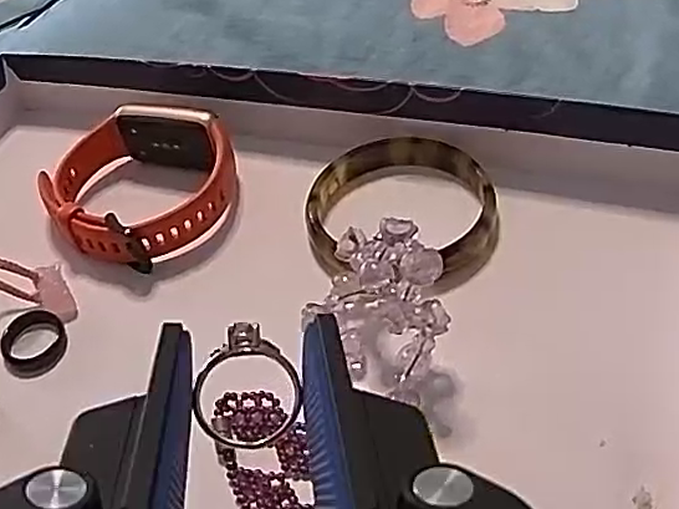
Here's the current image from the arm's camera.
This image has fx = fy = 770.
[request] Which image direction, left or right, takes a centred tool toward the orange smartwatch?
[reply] left
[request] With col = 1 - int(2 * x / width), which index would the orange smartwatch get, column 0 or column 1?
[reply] column 1
